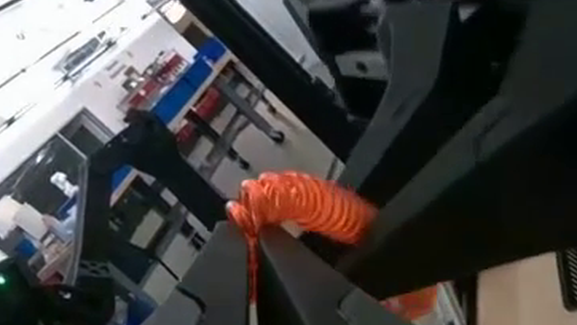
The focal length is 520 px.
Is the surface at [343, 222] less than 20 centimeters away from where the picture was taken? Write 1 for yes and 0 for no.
1
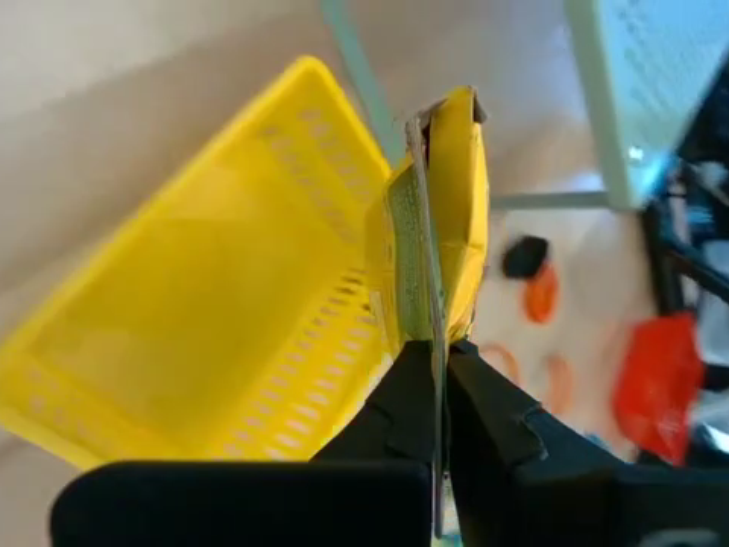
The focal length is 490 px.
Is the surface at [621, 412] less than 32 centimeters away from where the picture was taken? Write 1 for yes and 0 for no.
0
